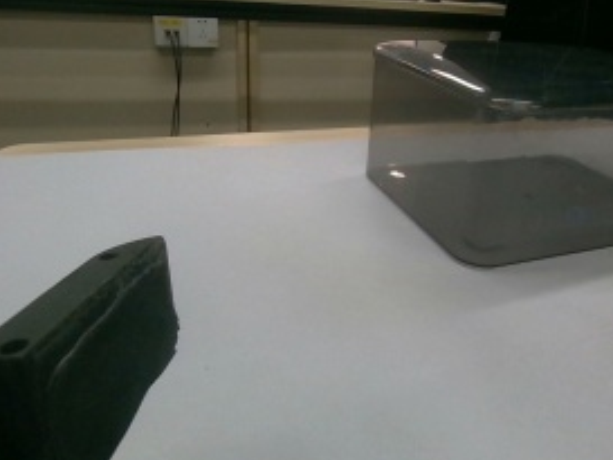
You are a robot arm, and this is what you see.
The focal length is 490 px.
> The point at (486,133) and the point at (250,93): which one is nearer to the camera?
the point at (486,133)
> Give me the depth of the point at (147,234). A rough figure will do.
around 31 cm
> Does the point at (16,342) lie farther from the camera than the point at (319,353)?
nope
> For the point at (250,115) and the point at (519,445), which is farther from the camera?
the point at (250,115)
> Compute the norm of the vector from the point at (319,353) to the point at (250,93). A rough figure will do.
around 143 cm
> Kindly provide the distance between the point at (250,115) and the point at (519,445). A rough figure will do.
around 149 cm
